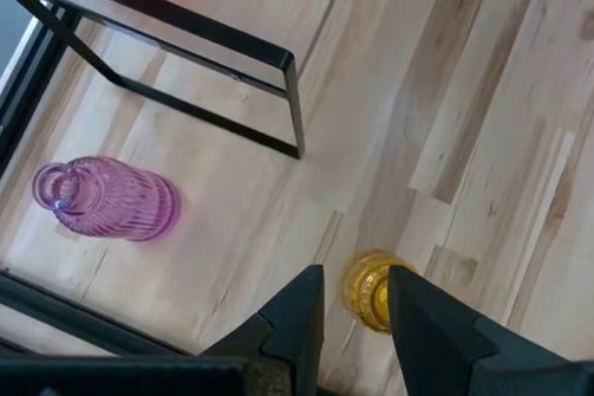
The lateral correction needed for the purple vase seen at (112, 200) is to the left.
The left/right displacement of the yellow vase seen at (366, 272) relative to the tool tip is 1.8 centimetres to the right.
